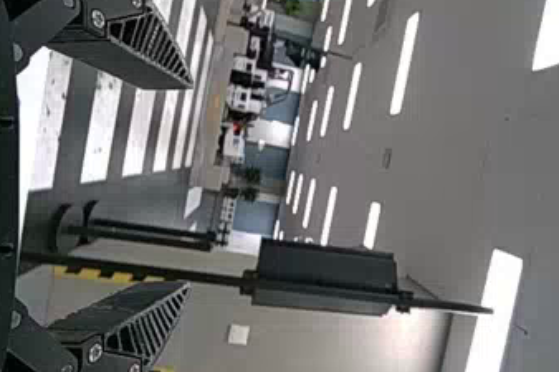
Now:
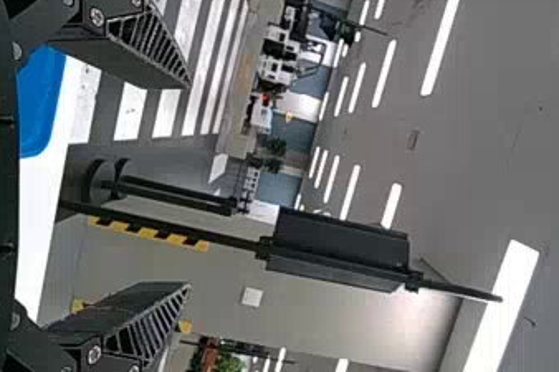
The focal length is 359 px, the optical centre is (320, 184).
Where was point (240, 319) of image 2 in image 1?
[228, 360]
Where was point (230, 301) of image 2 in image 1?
[217, 341]
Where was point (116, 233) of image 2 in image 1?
[87, 282]
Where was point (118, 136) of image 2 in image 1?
[85, 178]
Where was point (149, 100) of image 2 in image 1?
[117, 139]
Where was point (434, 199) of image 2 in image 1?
[413, 215]
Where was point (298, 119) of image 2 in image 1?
[271, 146]
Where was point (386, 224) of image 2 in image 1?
[368, 244]
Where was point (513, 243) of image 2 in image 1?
[496, 253]
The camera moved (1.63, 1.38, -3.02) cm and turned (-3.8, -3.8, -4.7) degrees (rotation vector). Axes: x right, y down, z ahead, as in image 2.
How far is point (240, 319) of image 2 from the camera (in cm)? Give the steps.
Same point in image 1: (228, 360)
Lens distortion: small
Corrected for the turn = (228, 360) rotated by (3.8, 3.8, 4.7) degrees = (243, 322)
Disparity in x = 243 - 240 = 3 px, too small to triangulate
Estimated depth ≈ 246.3 cm
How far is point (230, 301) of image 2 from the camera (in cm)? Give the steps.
Same point in image 1: (217, 341)
Lens distortion: small
Corrected for the turn = (217, 341) rotated by (3.8, 3.8, 4.7) degrees = (234, 303)
Disparity in x = 234 - 230 = 4 px, too small to triangulate
Estimated depth ≈ 243.6 cm
